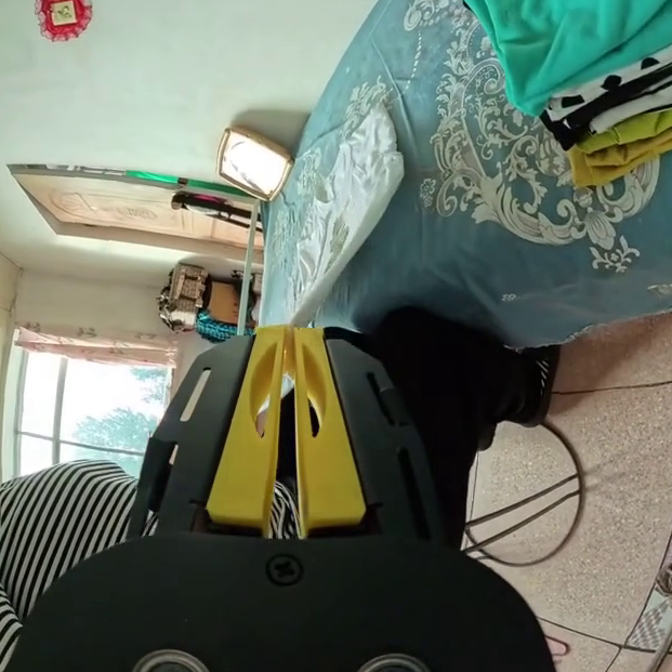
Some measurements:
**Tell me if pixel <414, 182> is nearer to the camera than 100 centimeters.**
Yes

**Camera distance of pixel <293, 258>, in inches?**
About 47.1 inches from the camera.

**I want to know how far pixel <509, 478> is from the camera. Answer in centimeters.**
Roughly 82.7 centimeters from the viewpoint.

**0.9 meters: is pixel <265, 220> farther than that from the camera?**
Yes

